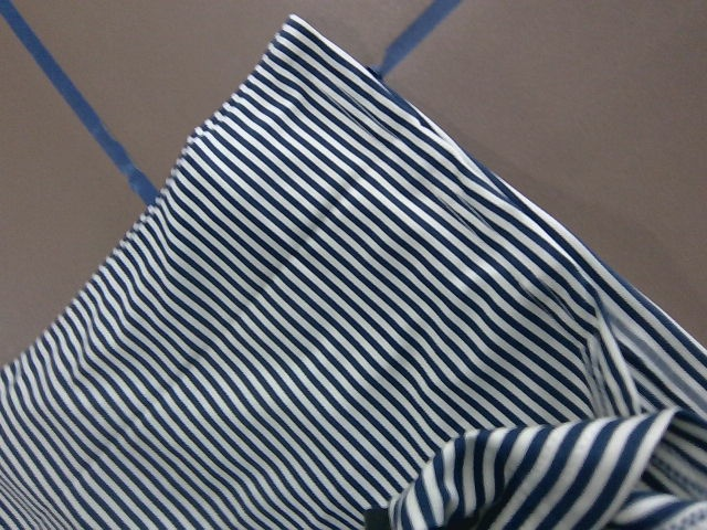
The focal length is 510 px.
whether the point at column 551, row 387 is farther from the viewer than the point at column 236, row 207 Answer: no
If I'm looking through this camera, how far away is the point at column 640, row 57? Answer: roughly 21.6 centimeters
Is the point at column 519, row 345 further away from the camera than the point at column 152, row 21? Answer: no
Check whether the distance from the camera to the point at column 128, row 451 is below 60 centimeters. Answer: yes
